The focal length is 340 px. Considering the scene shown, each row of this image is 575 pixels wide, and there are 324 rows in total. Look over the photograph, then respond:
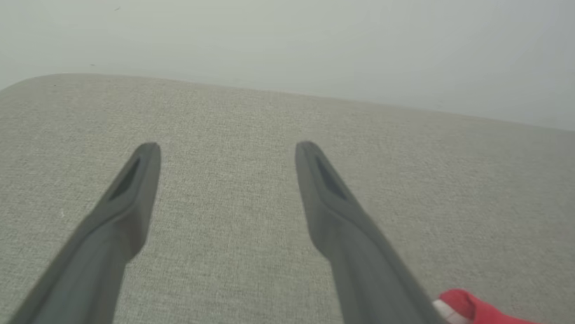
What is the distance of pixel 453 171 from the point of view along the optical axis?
0.343 m

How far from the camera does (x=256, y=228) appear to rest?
25.0 centimetres

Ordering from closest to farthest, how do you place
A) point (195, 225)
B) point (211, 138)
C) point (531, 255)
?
point (195, 225) → point (531, 255) → point (211, 138)

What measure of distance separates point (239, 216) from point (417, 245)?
12.8 cm

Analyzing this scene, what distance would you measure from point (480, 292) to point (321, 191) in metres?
0.205

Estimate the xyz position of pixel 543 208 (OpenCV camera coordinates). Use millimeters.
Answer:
(214, 38, 318)

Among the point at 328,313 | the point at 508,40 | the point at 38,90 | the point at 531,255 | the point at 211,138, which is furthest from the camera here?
the point at 508,40

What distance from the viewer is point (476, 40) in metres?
0.565

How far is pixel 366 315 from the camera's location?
0.066m

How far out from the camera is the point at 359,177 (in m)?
0.313

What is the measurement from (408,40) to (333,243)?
558 mm

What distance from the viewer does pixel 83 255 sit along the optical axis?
0.064 m

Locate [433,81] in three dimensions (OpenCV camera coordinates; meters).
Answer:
(0.245, -0.138, 0.606)

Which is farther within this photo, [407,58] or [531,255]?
[407,58]

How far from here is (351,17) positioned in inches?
21.28

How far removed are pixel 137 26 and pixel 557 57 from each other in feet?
2.285

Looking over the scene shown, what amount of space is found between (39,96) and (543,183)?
0.541 metres

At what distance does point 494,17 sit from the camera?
54.4cm

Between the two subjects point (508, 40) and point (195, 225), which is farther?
point (508, 40)

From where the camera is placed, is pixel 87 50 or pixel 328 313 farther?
pixel 87 50

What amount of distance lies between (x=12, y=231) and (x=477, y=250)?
326mm

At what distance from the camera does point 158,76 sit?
60.4 cm

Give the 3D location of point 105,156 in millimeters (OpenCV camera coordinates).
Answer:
(-159, -4, 284)
